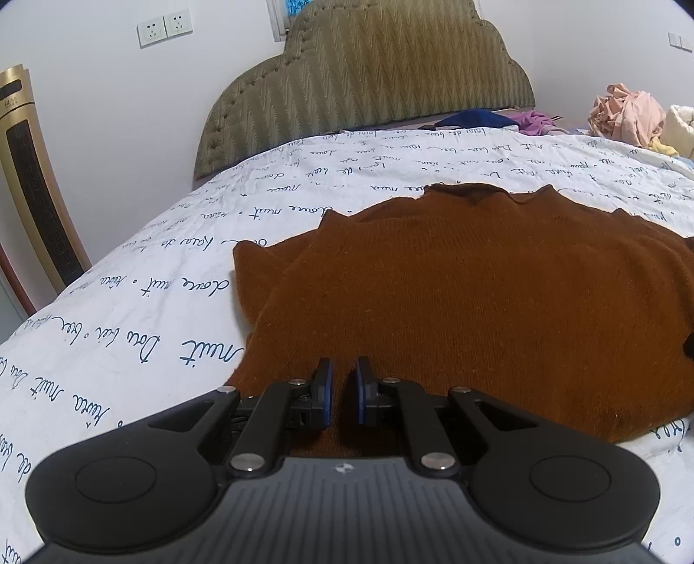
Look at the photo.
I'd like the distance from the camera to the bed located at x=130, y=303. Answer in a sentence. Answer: Relative to the camera, the bed located at x=130, y=303 sits at a depth of 24.0 cm.
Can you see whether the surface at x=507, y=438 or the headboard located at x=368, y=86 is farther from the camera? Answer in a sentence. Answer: In terms of distance to the camera, between the surface at x=507, y=438 and the headboard located at x=368, y=86 the larger belongs to the headboard located at x=368, y=86.
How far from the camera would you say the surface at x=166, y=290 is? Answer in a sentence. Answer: The surface at x=166, y=290 has a depth from the camera of 25.2 cm.
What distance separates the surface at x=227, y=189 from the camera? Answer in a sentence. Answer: From where the picture was taken, the surface at x=227, y=189 is about 48.9 cm away.
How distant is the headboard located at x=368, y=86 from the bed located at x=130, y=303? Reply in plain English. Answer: Straight-line distance, the bed located at x=130, y=303 to the headboard located at x=368, y=86: 115.4 cm.
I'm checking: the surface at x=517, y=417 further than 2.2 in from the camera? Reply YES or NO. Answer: YES
